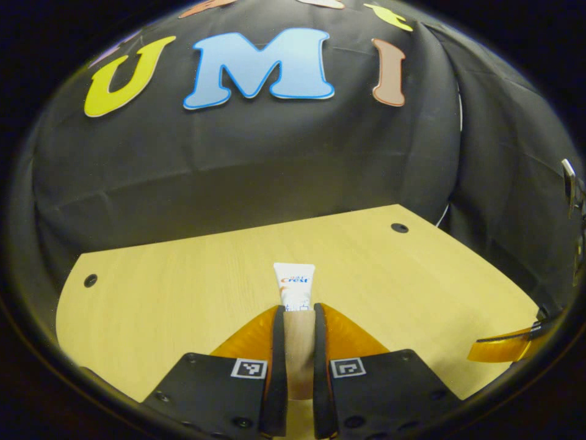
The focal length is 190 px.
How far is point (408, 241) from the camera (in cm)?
47.9
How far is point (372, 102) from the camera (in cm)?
46.9
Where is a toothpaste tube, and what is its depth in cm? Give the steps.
Pixel: (294, 284)
Edges: (278, 286), (311, 288)
Span in pixels = √((311 − 278)² + (288 − 286)²) = 33 px
Real span ≈ 2.8 cm
Distance from the camera = focal length × real span ÷ span in pixels = 190 × 2.8 ÷ 33 = 16.1 cm
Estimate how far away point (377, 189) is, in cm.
65.6
